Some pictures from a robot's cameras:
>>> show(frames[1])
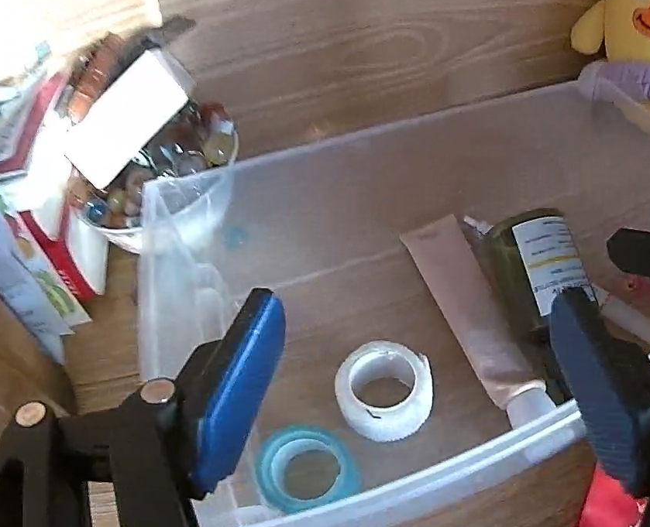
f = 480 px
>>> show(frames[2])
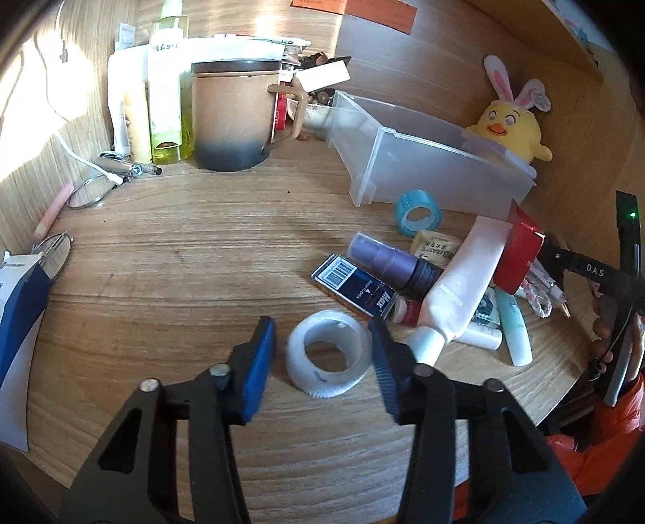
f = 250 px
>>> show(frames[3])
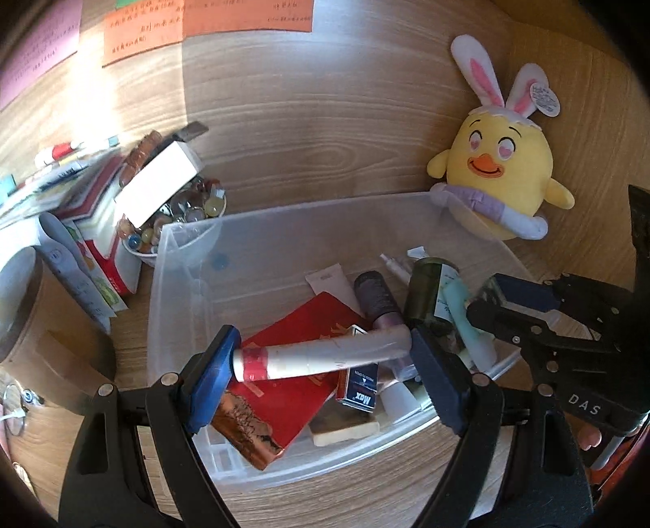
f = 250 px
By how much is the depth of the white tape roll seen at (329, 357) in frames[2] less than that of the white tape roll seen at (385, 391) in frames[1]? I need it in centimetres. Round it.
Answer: 7 cm
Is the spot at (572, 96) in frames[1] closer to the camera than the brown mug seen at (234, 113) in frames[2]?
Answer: no
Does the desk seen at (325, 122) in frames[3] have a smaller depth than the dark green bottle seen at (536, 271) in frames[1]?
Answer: no
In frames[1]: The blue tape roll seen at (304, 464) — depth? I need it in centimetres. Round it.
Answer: 20 cm
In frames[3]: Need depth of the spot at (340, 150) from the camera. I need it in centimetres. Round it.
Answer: 28 cm
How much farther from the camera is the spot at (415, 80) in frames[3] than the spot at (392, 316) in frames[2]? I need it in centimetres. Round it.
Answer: 9 cm
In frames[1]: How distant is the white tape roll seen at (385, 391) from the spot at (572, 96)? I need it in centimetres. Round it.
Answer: 19 cm
